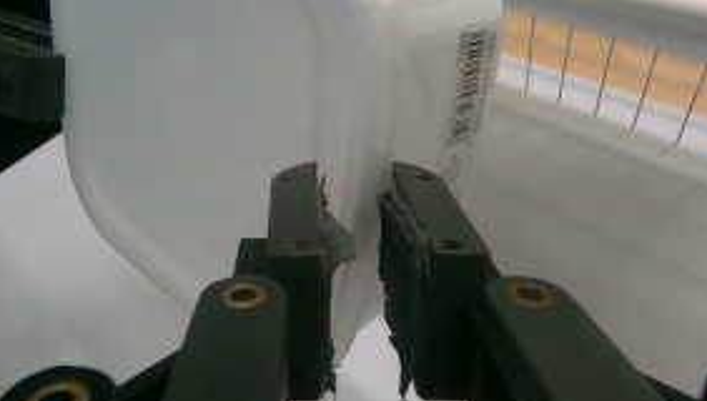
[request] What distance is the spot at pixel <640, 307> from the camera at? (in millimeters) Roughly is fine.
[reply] 295 millimeters
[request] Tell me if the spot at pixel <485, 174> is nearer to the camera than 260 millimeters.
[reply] no
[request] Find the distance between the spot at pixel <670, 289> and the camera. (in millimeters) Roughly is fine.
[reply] 298 millimeters
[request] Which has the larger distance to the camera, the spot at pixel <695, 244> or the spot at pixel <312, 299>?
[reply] the spot at pixel <695, 244>
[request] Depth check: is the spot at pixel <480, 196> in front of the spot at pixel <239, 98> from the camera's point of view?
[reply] no
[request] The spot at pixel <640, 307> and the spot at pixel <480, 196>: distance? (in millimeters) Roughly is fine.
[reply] 106 millimeters
